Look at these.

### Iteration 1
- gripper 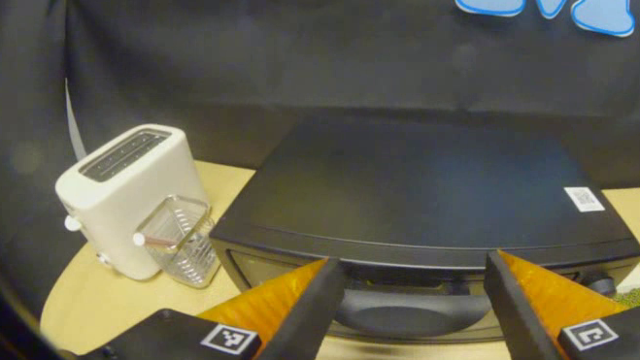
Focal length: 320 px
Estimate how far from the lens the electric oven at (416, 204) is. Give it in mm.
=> The depth is 235 millimeters.
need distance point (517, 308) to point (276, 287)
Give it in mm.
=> Looks like 96 millimeters.
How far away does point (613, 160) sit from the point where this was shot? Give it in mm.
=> 424 millimeters, roughly.
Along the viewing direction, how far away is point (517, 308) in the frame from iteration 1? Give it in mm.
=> It's 89 millimeters away.

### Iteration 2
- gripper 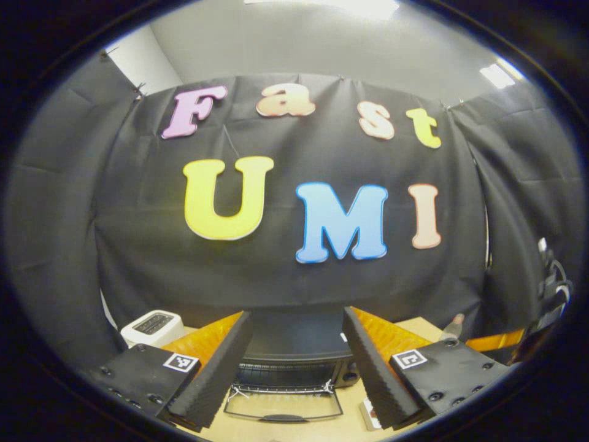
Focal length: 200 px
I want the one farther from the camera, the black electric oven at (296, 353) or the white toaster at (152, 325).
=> The white toaster is deeper.

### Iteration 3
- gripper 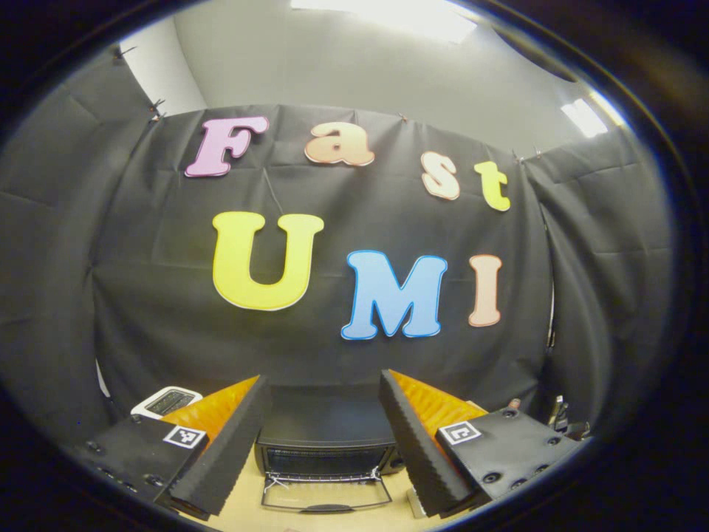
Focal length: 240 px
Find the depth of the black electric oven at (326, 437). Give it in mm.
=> The camera is 353 millimeters from the black electric oven at (326, 437).
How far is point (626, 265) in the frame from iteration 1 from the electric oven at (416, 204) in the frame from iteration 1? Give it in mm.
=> That's roughly 188 millimeters.

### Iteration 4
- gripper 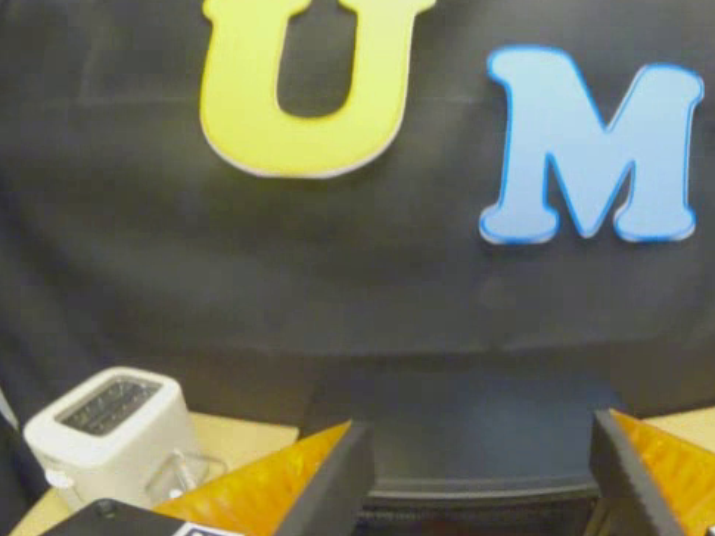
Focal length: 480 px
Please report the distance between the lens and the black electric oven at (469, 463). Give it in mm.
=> It's roughly 366 millimeters from the lens.

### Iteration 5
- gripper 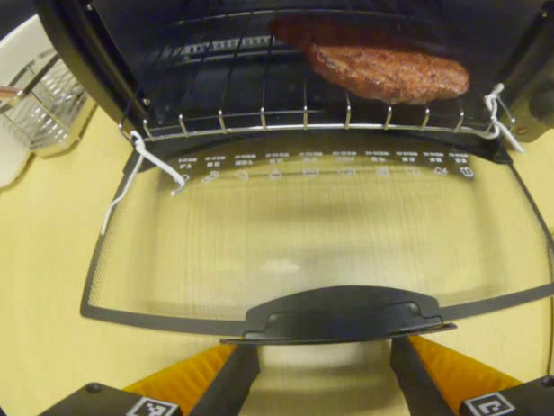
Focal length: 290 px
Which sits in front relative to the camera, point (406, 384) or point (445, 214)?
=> Point (406, 384).

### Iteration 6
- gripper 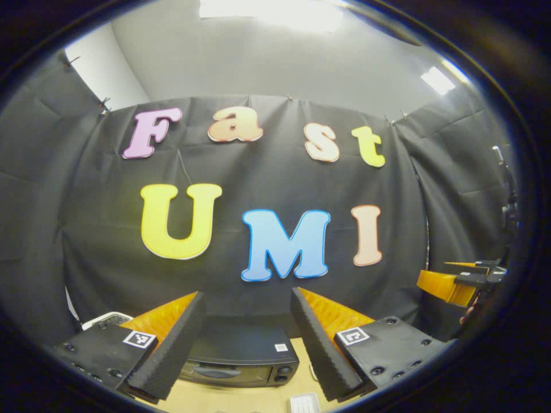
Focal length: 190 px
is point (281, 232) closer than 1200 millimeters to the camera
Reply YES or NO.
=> YES
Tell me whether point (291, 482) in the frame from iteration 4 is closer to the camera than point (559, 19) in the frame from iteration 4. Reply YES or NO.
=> YES
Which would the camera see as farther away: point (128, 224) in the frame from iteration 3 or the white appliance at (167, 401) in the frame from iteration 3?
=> Point (128, 224) in the frame from iteration 3 is deeper.
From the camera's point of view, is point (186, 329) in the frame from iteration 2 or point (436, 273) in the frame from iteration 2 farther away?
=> My answer is point (436, 273) in the frame from iteration 2.
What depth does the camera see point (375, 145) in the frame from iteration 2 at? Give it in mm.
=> 716 millimeters.
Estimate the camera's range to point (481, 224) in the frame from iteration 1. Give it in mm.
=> Around 204 millimeters.
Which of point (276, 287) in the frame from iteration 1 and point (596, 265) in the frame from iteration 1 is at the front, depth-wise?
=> Pretty sure it's point (276, 287) in the frame from iteration 1.
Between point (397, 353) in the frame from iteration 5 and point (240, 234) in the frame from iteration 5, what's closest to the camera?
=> Closer: point (397, 353) in the frame from iteration 5
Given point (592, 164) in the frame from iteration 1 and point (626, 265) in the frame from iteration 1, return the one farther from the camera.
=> Probably point (592, 164) in the frame from iteration 1.
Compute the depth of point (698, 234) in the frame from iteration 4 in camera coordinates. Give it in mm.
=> 593 millimeters or so.
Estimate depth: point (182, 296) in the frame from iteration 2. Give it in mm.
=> 621 millimeters, roughly.
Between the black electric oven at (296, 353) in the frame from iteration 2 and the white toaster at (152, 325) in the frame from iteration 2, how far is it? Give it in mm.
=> 430 millimeters or so.
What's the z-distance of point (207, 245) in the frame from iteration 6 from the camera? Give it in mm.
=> It's roughly 632 millimeters from the lens.
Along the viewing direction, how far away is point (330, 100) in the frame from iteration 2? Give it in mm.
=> Estimated at 709 millimeters.
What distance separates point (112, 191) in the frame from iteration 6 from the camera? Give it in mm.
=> 588 millimeters, roughly.
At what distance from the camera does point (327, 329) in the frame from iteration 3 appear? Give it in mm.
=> 677 millimeters or so.
